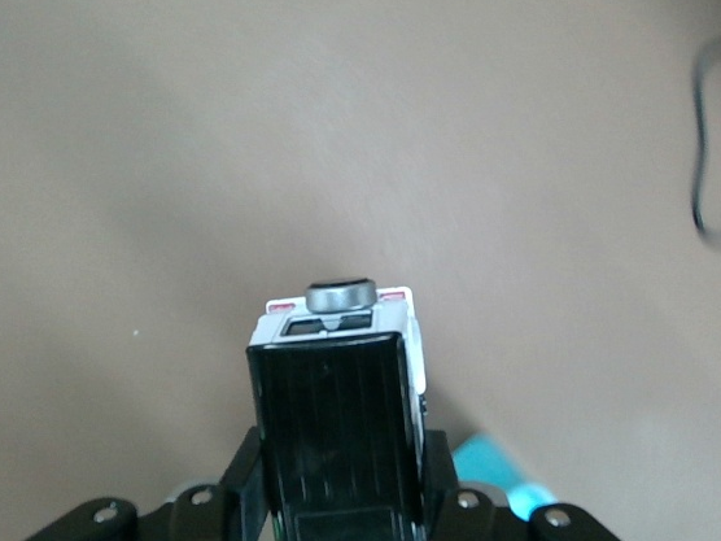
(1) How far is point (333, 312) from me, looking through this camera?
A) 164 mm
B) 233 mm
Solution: A
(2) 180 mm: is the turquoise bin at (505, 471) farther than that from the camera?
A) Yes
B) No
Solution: A
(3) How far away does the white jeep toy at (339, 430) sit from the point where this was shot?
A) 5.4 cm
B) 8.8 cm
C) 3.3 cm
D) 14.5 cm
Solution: D
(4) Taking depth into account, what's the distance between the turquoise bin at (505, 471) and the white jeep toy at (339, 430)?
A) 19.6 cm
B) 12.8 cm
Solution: A
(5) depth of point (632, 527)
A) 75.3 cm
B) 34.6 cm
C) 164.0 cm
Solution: B
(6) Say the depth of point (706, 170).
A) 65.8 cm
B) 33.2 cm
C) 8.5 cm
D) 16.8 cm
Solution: B
